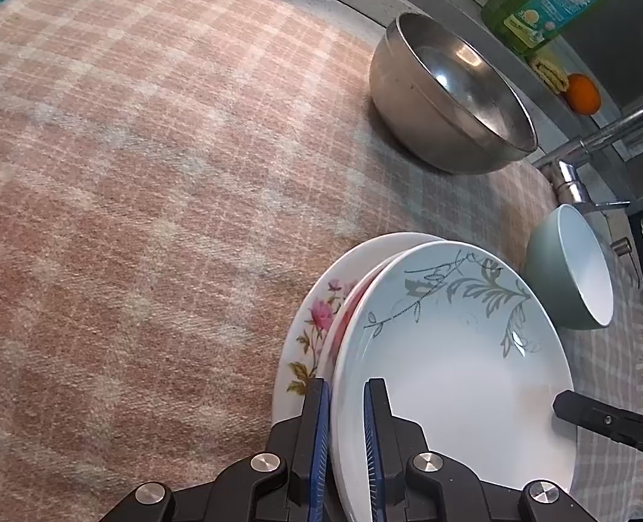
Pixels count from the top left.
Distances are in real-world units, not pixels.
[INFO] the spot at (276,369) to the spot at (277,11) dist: 291 mm
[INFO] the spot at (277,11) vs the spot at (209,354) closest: the spot at (209,354)
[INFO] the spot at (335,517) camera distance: 108 mm
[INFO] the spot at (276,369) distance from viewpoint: 170 mm
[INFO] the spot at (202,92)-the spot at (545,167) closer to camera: the spot at (202,92)
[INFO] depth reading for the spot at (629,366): 396 mm
